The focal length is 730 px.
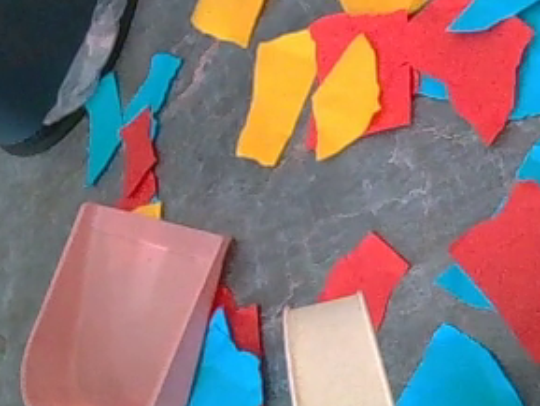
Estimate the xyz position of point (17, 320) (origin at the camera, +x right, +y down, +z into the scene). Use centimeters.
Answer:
(-17.7, 8.4, 55.8)

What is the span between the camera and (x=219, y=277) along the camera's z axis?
1.320 ft

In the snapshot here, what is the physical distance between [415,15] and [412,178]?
7.7 cm

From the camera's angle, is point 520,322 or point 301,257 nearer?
point 520,322

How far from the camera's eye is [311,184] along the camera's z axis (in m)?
0.366

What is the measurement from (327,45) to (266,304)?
13.3 centimetres

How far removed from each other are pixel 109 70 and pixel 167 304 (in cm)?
19.1

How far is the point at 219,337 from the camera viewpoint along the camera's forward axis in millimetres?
387

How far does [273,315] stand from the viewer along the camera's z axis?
36.6cm

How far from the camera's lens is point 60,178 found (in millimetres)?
557

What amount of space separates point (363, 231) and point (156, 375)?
0.158 meters

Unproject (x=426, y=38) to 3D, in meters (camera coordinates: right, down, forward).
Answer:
(0.071, -0.074, 0.323)

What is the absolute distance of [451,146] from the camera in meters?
0.307

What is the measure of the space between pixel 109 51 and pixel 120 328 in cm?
19.3

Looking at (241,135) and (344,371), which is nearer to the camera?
(344,371)

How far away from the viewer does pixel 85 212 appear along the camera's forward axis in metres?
0.481

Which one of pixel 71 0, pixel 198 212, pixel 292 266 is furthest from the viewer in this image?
pixel 71 0

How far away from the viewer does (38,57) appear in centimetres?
51.3

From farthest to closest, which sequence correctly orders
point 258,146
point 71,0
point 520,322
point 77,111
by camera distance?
point 77,111, point 71,0, point 258,146, point 520,322

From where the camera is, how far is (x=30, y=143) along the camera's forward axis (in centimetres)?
58.1

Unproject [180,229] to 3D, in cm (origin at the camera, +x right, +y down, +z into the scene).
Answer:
(-5.0, 1.5, 43.4)

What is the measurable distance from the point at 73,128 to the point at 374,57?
287 mm

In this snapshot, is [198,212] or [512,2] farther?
[198,212]
